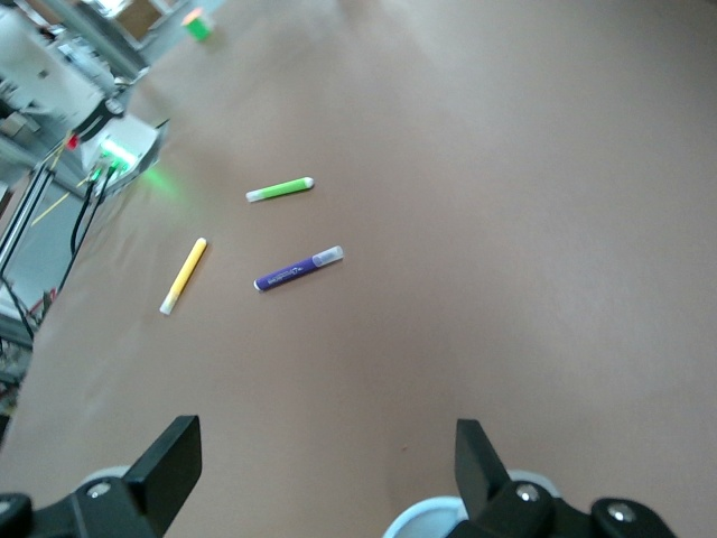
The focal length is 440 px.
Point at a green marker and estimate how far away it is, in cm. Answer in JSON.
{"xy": [303, 184], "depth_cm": 62.8}
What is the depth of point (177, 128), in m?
1.080
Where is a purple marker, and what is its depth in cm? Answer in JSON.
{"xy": [307, 266], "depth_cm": 53.0}
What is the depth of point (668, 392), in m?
0.282
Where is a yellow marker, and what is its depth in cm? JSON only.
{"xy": [199, 246], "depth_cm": 70.0}
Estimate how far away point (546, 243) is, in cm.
38.3
